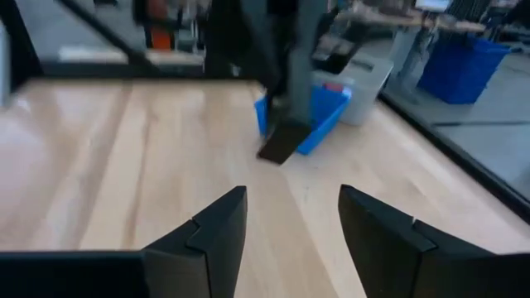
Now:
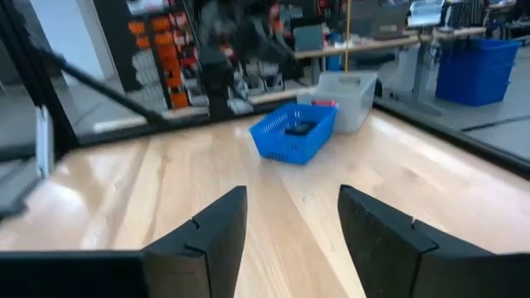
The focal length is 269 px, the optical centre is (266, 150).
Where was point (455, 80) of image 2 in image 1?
[441, 73]
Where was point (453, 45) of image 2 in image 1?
[450, 38]
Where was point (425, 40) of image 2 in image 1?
[426, 25]
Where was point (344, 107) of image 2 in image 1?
[357, 98]
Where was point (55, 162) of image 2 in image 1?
[12, 93]
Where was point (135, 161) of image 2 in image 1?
[114, 111]
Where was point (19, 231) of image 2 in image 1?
out of view
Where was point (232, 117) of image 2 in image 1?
[228, 78]
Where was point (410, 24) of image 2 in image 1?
[418, 4]
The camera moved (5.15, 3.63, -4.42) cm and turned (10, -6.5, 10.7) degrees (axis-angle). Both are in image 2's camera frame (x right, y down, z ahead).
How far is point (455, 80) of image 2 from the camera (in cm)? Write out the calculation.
Match in image 1: (441, 73)
Lens distortion: small
With the camera's turn undone = (441, 73) rotated by (-10, 6.5, -10.7) degrees = (464, 83)
Shift in x = 464 - 455 = 9 px, too small to triangulate
Depth by eye: about 286.1 cm
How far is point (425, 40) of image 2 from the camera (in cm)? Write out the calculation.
Match in image 1: (426, 25)
Lens distortion: small
With the camera's turn undone = (426, 25) rotated by (-10, 6.5, -10.7) degrees = (434, 42)
Shift in x = 434 - 425 = 9 px, too small to triangulate
Depth by eye: about 238.7 cm
